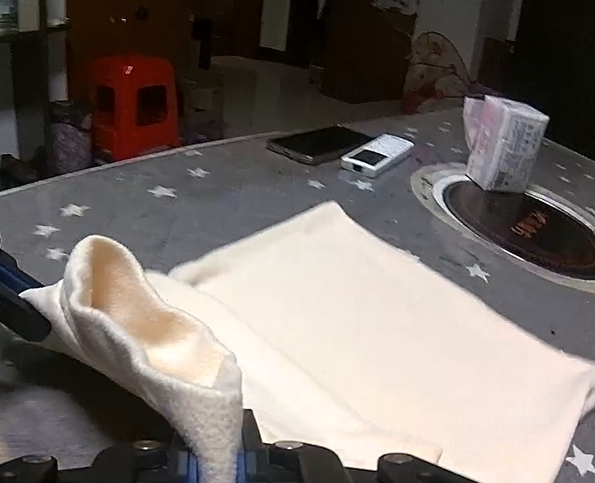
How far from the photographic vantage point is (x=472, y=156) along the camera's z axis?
0.67m

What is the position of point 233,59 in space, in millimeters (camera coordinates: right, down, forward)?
(-595, -1866, 4873)

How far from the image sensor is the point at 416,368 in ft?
0.98

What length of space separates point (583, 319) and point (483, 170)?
295 millimetres

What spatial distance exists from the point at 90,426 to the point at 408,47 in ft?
14.48

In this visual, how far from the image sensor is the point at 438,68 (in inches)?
156.80

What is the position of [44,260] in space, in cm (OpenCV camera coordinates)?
(-18.8, 1.1, 34.4)

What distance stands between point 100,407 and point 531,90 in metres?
5.04

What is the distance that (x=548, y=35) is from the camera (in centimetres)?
413.2

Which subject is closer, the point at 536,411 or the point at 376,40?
the point at 536,411

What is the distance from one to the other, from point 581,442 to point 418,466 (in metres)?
0.26

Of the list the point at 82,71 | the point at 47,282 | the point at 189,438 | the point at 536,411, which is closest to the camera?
the point at 189,438

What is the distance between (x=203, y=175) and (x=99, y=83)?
1.79 m

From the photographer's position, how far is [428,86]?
393.5cm

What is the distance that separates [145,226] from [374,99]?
397.7cm

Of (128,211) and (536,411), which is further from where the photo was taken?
(128,211)

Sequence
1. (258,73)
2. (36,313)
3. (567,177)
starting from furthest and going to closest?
(258,73) > (567,177) > (36,313)

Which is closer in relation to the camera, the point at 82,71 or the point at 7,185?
the point at 7,185

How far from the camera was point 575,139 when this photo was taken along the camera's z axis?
4269mm

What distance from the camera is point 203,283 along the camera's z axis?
1.108 feet

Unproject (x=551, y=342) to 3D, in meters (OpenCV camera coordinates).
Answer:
(0.205, 0.072, 0.357)

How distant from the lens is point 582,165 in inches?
36.07

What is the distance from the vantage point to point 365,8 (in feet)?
12.09
